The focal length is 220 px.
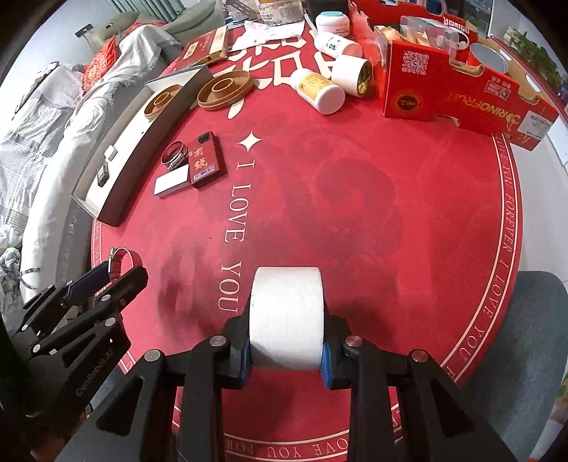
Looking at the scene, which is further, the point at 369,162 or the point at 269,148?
the point at 269,148

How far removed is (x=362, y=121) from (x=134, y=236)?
28.2 centimetres

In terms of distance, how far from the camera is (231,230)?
18.4 cm

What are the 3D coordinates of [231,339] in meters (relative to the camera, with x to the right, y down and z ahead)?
(-0.022, 0.038, 0.079)

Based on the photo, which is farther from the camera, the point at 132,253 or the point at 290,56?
the point at 290,56

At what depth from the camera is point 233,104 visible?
9.38 inches

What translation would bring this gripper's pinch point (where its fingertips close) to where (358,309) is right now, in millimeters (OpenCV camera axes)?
(50, 10, 15)

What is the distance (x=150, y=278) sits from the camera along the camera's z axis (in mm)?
192

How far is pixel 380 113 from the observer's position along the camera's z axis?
0.19m

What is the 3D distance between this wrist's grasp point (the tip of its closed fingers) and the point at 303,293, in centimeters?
4.6

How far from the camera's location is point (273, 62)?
0.844ft

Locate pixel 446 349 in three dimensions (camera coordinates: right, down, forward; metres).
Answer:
(0.121, 0.080, 0.119)

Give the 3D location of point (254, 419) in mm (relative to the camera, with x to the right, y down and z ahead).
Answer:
(-26, 143, 134)

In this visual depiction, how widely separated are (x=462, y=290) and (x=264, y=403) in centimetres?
17.8

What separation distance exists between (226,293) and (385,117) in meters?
0.23

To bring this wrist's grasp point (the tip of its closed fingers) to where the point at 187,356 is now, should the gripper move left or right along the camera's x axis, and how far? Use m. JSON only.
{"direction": "left", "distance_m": 0.039}

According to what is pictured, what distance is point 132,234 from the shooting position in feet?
0.71

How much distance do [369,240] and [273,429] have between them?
0.17m

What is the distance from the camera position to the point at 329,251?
160mm

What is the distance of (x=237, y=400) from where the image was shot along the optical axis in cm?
14.2

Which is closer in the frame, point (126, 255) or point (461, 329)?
point (461, 329)

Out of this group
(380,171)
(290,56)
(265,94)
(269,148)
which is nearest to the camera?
(380,171)

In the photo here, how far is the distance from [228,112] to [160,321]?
0.824 feet

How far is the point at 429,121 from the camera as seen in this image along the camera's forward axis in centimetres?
17.0

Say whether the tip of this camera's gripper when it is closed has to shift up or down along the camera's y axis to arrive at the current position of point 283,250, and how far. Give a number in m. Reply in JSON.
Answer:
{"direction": "up", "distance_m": 0.031}

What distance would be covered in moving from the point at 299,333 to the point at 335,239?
96mm

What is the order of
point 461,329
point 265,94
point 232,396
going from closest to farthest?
point 461,329 < point 232,396 < point 265,94
